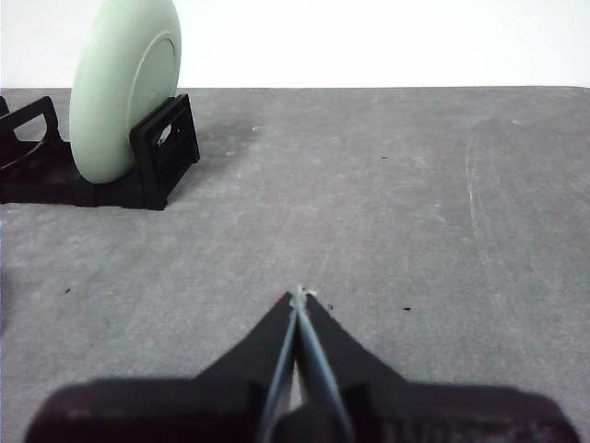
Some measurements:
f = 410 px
Prompt: Give the 3D distance separating the spot at (22, 163) and the spot at (509, 370). [inches] Tell me briefly.
Response: approx 19.3 inches

Prompt: For the spot at (186, 71) and the spot at (509, 370), whose distance to the camera is larger? Tell me briefly.
Response: Farther: the spot at (186, 71)

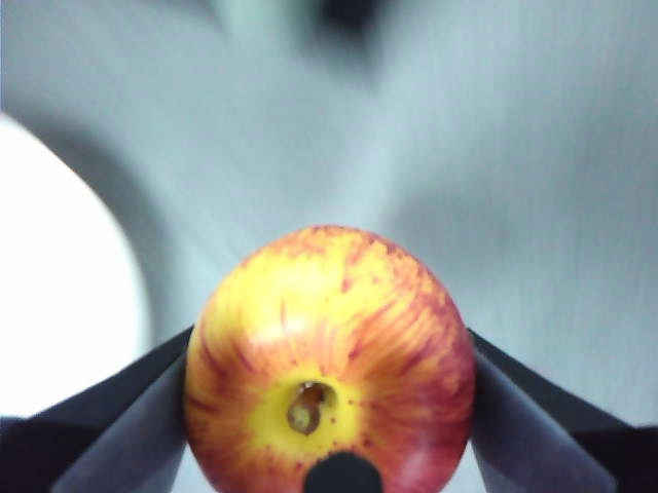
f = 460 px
Prompt: Give the 3D distance separating the spot at (173, 386) and the spot at (437, 295). [inches] Tell me briefly.
Response: approx 2.4 inches

Prompt: For the spot at (59, 371) and the spot at (542, 447), whose distance to the camera is larger? Tell me briefly.
Response: Farther: the spot at (59, 371)

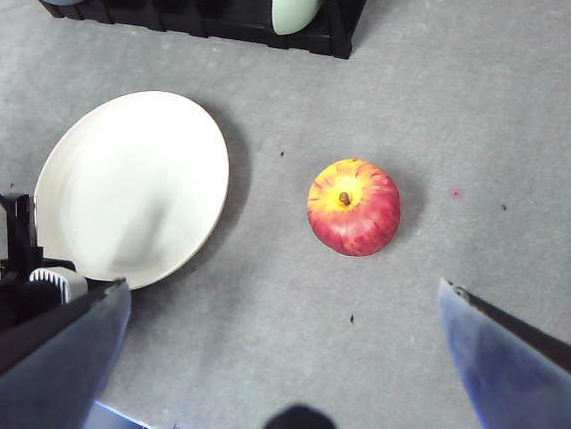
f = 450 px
Prompt: Give the 3D distance separating the spot at (34, 40) and the spot at (133, 290). [inches] Tell me briefly.
Response: approx 14.8 inches

Prompt: For the spot at (64, 43) and the spot at (133, 290), whose distance to the camera is larger? Tell me briefly.
Response: Farther: the spot at (64, 43)

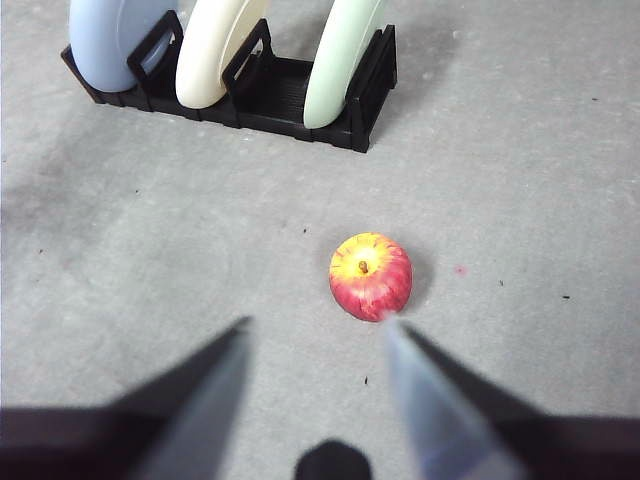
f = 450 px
Prompt: Give the 3D distance separating the spot at (514, 373) and the spot at (186, 133). [inches] Tell me briefly.
Response: approx 17.9 inches

Prompt: For the spot at (511, 366) and the spot at (186, 133), whose distance to the camera is larger? Tell me briefly.
Response: Farther: the spot at (186, 133)

